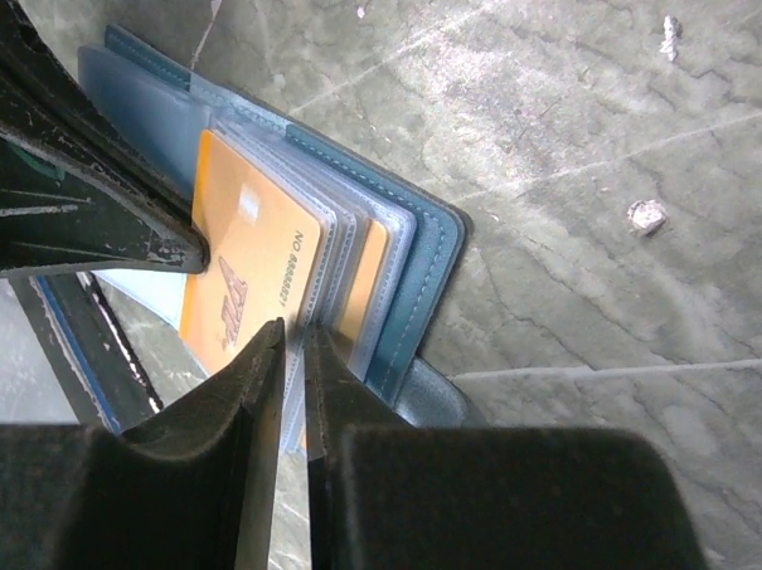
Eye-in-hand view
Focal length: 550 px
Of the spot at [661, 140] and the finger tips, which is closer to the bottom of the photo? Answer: The finger tips
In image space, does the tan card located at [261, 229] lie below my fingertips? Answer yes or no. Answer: No
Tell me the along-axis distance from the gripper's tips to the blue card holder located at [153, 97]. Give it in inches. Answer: 3.2 in
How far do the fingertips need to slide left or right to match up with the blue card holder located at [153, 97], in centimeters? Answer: 4.9 cm left
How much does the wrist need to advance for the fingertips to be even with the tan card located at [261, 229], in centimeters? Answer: 2.3 cm
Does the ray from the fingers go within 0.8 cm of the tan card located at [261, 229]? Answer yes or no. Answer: No
